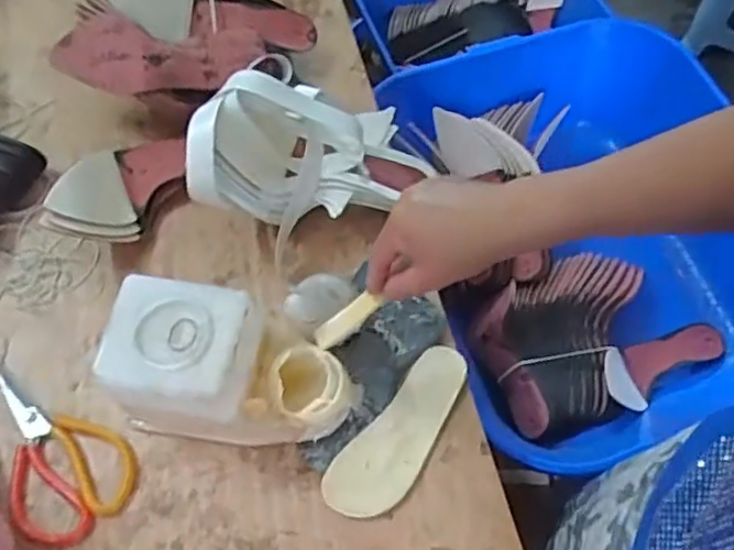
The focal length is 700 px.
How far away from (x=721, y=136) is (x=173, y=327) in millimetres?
435

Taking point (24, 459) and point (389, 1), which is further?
point (389, 1)

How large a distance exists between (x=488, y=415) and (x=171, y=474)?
37.9 cm

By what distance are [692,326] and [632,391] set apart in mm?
162

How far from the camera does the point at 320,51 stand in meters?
0.863

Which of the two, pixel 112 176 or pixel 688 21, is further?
pixel 688 21

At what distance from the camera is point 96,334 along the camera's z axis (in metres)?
0.725

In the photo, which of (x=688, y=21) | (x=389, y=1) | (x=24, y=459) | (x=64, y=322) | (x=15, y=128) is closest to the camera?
(x=24, y=459)

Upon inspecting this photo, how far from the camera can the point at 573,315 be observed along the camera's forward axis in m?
0.923

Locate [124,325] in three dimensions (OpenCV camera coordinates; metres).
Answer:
(-0.203, 0.042, 0.593)

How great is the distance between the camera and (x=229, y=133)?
657mm

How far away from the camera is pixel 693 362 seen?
93.7 centimetres

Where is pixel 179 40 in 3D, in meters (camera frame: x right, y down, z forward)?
(-0.210, -0.265, 0.794)

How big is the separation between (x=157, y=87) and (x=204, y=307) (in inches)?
11.46

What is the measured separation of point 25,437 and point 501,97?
2.596 feet

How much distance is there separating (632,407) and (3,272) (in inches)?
29.59

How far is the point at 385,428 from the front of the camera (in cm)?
66.0

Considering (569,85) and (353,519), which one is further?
(569,85)

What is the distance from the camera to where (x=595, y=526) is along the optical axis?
0.571 meters

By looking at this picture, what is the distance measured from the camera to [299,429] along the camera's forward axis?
25.16 inches

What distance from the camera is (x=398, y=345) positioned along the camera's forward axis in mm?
692

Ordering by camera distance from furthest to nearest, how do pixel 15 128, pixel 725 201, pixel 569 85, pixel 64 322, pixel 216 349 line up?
pixel 569 85 → pixel 15 128 → pixel 64 322 → pixel 216 349 → pixel 725 201

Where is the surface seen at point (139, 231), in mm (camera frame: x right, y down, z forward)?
(-243, -47, 756)
